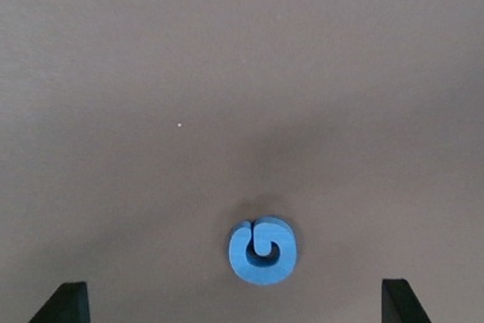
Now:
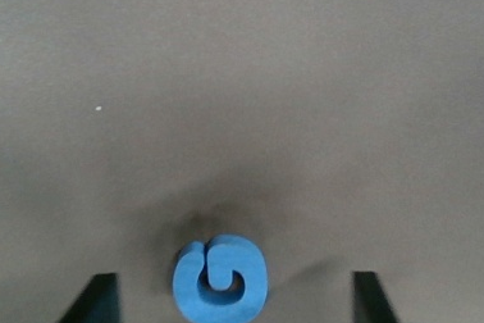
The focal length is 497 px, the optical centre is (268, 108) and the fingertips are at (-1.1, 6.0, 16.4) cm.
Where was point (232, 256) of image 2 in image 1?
[271, 232]
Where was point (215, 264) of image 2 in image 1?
[259, 237]
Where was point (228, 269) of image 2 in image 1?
[268, 241]
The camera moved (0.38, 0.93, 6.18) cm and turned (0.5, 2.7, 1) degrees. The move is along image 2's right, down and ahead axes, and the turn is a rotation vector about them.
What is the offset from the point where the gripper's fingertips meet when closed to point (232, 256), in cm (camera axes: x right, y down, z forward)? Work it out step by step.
Match in image 1: (271, 232)
Lens distortion: small, but the shift is too small to rely on once the turn is undone
Depth ≈ 16.1 cm
Right of the camera = (x - centre x) × depth / focal length = (232 - 268) × 16.1 / 497 = -1.2 cm
Down from the camera = (y - centre y) × depth / focal length = (256 - 108) × 16.1 / 497 = 4.8 cm
From the fingertips = (right, down, depth) - fingertips = (-1.2, 4.8, 16.1) - (-1.1, 6.0, 16.4) = (-0.1, -1.2, -0.3) cm
Between the fingers? maybe
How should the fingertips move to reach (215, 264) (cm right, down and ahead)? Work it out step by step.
Match in image 1: (259, 237)
Lens distortion: small
Corrected for the turn = (259, 237) rotated by (-0.5, -2.7, -1) degrees = (238, 242)
Parallax in x = 238 - 215 = 23 px
Pixels from centre = 238 - 268 = -30 px
Depth = (focal length × move right - pixels from centre × move ahead) / parallax = (497 × 0.38 - (-30) × 6.18) / 23 = (188.86 - (-185.4)) / 23 = 374.26 / 23 = 16.3 cm
Right of the camera = (x - centre x) × depth / focal length = (215 - 268) × 16.3 / 497 = -1.7 cm
Down from the camera = (y - centre y) × depth / focal length = (264 - 108) × 16.3 / 497 = 5.1 cm
From the fingertips = (right, down, depth) - fingertips = (-1.7, 5.1, 16.3) - (-1.1, 6.0, 16.4) = (-0.6, -0.9, -0.1) cm
Between the fingers? yes
